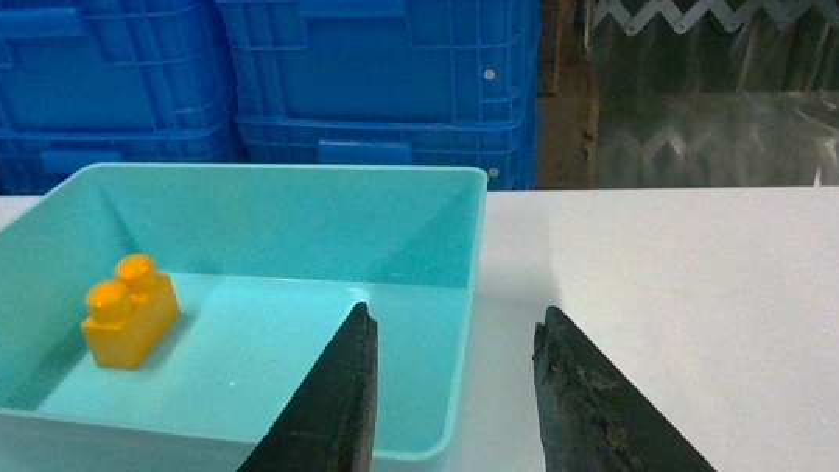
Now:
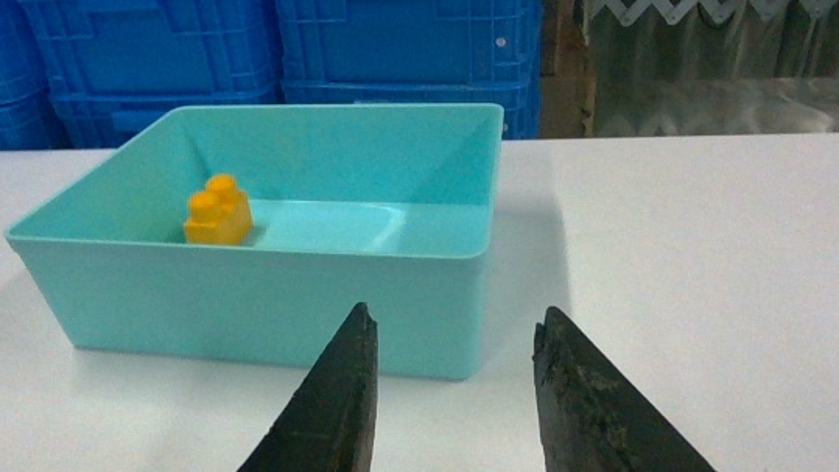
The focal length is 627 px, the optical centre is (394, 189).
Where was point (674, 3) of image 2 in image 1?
[683, 11]
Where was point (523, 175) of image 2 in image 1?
[515, 239]
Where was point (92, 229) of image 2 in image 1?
out of view
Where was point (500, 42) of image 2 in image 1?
[488, 75]
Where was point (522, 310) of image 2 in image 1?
[510, 453]
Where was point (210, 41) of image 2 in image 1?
[150, 71]
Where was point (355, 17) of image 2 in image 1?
[318, 44]
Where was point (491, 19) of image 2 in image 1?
[477, 48]
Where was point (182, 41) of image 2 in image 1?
[118, 71]
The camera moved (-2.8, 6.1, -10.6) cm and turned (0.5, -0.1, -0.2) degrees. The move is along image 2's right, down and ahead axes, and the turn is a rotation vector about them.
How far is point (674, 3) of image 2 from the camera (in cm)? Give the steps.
In image 1: (683, 11)
Lens distortion: small
Without the rotation = (683, 11) rotated by (-0.5, 0.1, 0.2) degrees = (684, 18)
Parallax in y = 18 - 3 = 15 px
Pixels from centre = 18 - 189 = -171 px
Depth = (focal length * move down - pixels from centre * move ahead) / parallax = (627 * 6.1 - (-171) * (-10.6)) / 15 = (3824.7 - 1812.6) / 15 = 2012.1 / 15 = 134.1 cm
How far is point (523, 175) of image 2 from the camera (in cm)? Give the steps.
In image 1: (515, 239)
Lens distortion: small
Without the rotation = (515, 239) rotated by (-0.5, 0.1, 0.2) degrees = (516, 245)
Parallax in y = 245 - 175 = 70 px
Pixels from centre = 245 - 189 = 56 px
Depth = (focal length * move down - pixels from centre * move ahead) / parallax = (627 * 6.1 - 56 * (-10.6)) / 70 = (3824.7 - (-593.6)) / 70 = 4418.3 / 70 = 63.1 cm
